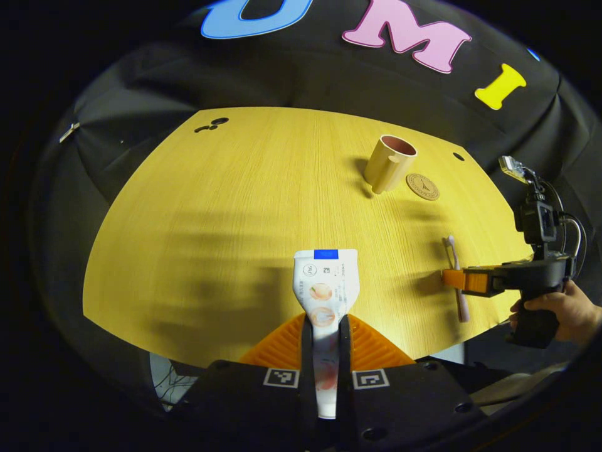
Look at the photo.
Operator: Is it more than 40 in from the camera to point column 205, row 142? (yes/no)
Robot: No.
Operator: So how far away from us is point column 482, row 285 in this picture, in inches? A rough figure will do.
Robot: Roughly 6 in.
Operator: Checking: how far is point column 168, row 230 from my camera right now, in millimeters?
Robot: Roughly 276 mm.
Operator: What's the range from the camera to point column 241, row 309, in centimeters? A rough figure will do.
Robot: Roughly 22 cm.
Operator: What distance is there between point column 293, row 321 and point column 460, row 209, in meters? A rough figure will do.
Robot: Roughly 0.47 m.
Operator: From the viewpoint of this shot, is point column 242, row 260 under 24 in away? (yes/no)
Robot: Yes.
